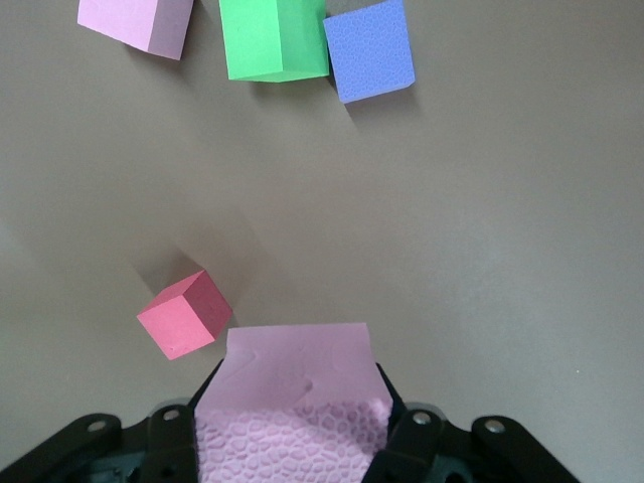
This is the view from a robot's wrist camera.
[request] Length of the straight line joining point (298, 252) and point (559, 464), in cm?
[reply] ~33.9 cm
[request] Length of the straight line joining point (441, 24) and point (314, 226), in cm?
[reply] ~21.8 cm
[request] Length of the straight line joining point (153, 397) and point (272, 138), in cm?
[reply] ~36.5 cm
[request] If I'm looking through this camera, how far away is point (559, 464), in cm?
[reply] Estimated at 9.2 cm.
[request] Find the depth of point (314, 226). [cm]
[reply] It's roughly 40.6 cm from the lens.
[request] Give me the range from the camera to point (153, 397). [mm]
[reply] It's about 499 mm away.
